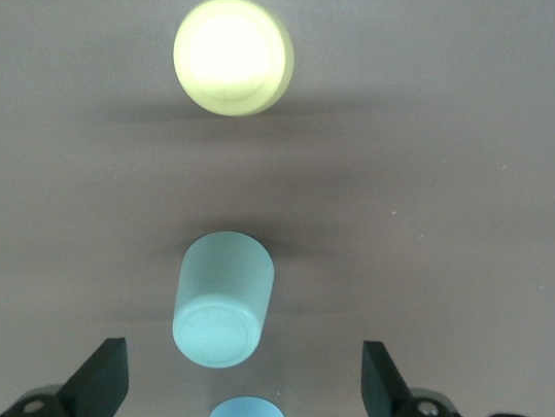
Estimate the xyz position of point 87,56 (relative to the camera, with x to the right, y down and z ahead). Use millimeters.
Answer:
(-132, -105, 272)

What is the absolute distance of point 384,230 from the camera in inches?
12.68

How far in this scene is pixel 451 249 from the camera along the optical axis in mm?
330

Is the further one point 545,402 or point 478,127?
point 545,402

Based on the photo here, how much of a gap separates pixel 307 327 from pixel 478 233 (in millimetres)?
164

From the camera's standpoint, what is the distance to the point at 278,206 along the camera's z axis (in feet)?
1.026

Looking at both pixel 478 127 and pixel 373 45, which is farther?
pixel 478 127

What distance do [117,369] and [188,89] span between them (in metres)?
0.134

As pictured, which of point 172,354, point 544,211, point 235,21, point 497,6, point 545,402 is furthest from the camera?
point 545,402

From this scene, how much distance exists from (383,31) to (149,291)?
271mm

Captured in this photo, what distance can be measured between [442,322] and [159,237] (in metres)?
0.256

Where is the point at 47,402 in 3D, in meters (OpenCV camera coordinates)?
(-0.063, 0.053, 0.108)

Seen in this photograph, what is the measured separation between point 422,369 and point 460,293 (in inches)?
3.27

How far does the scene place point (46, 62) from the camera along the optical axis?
0.893ft

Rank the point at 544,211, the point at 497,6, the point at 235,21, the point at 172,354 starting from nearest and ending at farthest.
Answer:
the point at 235,21 < the point at 497,6 < the point at 544,211 < the point at 172,354

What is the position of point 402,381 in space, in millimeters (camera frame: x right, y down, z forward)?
(38, 52, 120)

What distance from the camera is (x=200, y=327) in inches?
9.77

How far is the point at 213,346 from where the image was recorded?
0.254 meters

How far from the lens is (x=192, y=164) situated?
0.300m

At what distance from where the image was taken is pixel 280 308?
1.129 feet

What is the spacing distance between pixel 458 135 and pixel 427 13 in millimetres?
90

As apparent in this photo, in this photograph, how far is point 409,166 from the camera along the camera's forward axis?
305 millimetres

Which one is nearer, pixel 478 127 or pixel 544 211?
pixel 478 127
